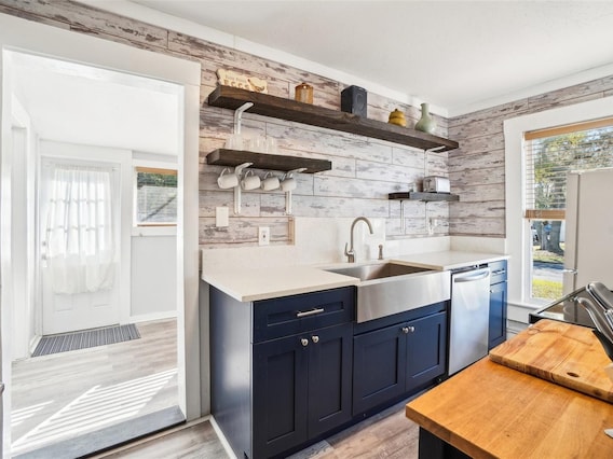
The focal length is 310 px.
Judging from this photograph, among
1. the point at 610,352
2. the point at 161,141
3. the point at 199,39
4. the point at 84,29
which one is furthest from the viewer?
the point at 161,141

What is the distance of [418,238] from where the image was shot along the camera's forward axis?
3147mm

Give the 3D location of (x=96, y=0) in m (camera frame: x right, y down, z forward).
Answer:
(-1.09, -1.19, 1.62)

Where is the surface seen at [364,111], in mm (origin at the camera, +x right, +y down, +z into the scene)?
(456, -937, 2501)

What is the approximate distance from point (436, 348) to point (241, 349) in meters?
1.44

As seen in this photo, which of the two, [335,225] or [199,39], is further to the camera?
[335,225]

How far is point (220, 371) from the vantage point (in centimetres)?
179

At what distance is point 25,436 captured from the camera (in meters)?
1.79

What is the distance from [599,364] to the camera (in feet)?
2.70

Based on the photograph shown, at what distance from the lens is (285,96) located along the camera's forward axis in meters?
2.26

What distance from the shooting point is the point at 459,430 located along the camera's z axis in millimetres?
605

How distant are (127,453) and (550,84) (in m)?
4.06

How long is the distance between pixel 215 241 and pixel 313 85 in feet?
4.62

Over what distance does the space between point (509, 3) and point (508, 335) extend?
8.90 feet

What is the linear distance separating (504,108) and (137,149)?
4096 millimetres

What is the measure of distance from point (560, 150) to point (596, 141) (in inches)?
9.1

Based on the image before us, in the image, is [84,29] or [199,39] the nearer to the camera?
[84,29]

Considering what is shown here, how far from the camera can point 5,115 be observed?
56.8 inches

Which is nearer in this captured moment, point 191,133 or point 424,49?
point 191,133

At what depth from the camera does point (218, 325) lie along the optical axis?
1.80 metres

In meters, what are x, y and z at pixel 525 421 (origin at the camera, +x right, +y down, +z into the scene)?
(0.43, 0.38, 0.63)

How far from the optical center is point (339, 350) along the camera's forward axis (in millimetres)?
1689

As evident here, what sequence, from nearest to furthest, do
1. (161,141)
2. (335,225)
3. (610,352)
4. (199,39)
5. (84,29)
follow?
(610,352)
(84,29)
(199,39)
(335,225)
(161,141)
